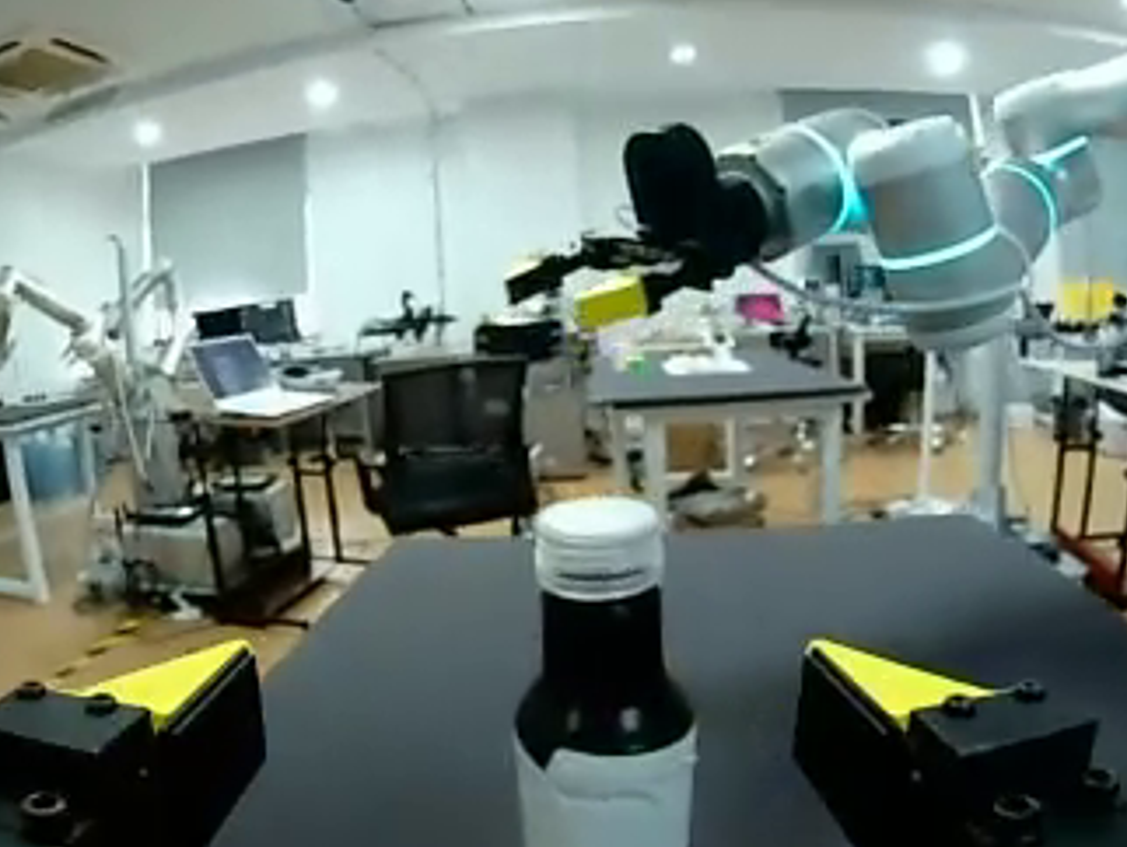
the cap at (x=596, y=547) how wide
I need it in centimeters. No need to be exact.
4 cm
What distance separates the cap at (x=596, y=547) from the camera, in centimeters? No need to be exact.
21 cm
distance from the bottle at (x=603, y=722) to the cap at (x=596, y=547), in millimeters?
56 mm
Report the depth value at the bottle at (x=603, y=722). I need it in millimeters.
208 mm
